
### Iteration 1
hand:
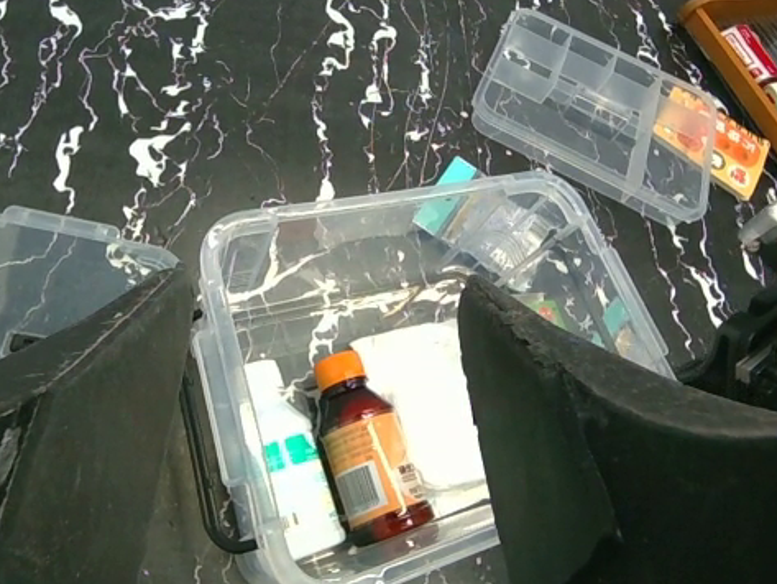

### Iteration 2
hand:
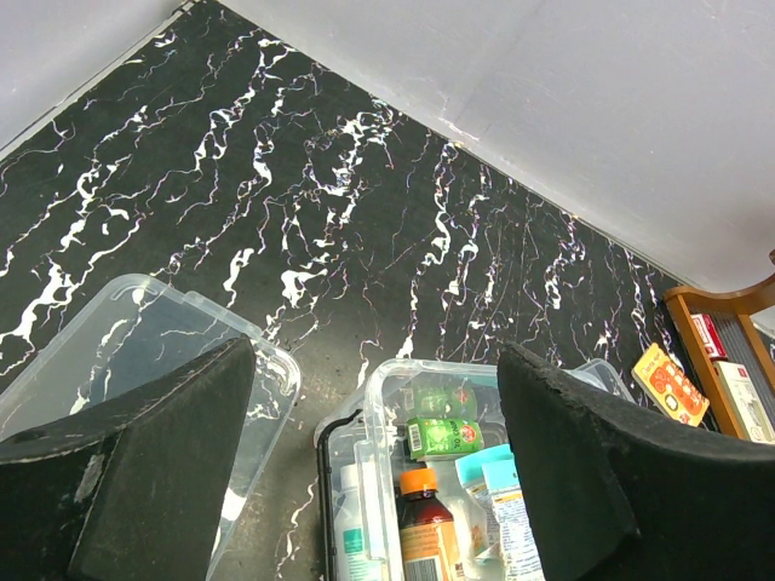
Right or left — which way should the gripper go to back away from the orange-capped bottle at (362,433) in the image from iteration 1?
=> Left
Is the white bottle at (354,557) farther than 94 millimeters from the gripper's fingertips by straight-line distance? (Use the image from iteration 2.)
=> Yep
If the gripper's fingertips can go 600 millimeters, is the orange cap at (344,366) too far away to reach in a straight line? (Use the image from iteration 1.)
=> Nope
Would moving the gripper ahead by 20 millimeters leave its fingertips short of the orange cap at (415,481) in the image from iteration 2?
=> Yep
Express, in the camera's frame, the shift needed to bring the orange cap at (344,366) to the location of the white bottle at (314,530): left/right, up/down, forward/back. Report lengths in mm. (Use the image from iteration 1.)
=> 16 millimeters left; 66 millimeters down; 57 millimeters back
